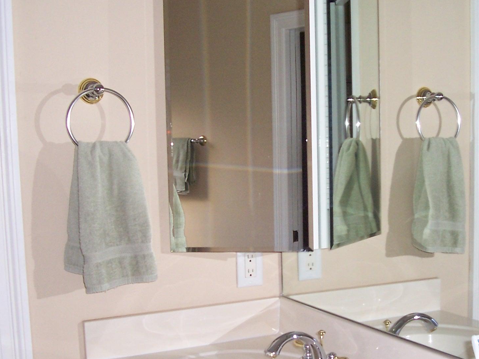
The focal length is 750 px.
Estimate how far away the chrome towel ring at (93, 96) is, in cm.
177.8
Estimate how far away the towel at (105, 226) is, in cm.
177.9
